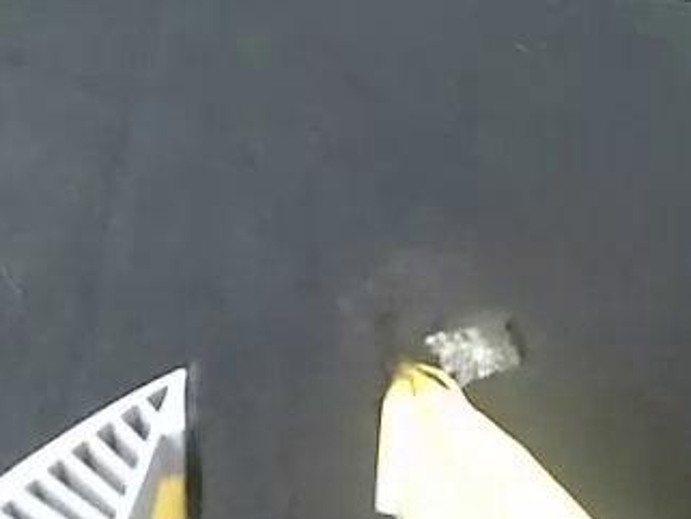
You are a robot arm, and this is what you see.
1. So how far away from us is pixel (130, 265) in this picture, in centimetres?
41.5 centimetres
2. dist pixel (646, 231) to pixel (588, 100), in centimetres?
7.4 centimetres
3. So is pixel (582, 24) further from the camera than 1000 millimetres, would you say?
no
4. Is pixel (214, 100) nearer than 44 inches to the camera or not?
yes
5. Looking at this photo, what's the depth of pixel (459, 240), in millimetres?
434 millimetres
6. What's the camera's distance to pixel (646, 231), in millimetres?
443 millimetres
